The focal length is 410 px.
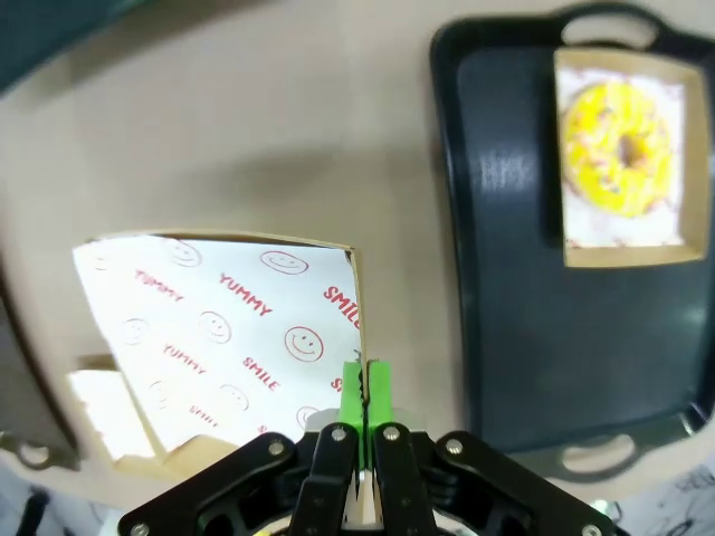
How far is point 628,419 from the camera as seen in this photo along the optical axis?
1.081ft

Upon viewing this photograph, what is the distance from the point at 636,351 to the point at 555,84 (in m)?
0.238

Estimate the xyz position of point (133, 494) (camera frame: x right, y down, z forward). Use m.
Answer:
(-0.312, 0.295, 0.435)

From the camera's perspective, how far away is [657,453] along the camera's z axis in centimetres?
34.4

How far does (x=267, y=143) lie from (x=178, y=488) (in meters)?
0.246

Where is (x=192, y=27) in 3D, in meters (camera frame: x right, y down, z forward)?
(-0.129, -0.190, 0.248)

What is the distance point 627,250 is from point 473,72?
17.1cm

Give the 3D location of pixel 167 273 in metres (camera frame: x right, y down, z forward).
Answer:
(-0.077, -0.002, 0.147)

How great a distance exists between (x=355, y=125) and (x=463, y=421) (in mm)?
265

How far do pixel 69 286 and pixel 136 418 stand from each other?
0.154 metres

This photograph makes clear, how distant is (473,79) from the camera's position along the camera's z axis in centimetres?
24.8

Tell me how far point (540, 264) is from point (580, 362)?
4.04 inches

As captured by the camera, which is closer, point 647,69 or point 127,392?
point 647,69

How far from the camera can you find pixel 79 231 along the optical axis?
0.311 meters

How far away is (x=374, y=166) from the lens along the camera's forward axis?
0.907 ft

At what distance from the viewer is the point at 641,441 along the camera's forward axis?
1.070 feet

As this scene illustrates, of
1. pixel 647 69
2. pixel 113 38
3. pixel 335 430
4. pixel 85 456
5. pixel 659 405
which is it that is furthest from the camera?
pixel 85 456

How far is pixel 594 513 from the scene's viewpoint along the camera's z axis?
65 mm

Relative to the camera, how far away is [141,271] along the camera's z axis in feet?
0.487

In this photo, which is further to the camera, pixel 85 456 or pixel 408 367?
pixel 85 456

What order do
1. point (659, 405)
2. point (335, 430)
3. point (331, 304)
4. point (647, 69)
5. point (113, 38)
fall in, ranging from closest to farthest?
point (335, 430) < point (331, 304) < point (647, 69) < point (113, 38) < point (659, 405)

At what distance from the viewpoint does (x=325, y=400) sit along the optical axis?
6.30 inches

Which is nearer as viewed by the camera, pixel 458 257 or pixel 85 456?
pixel 458 257
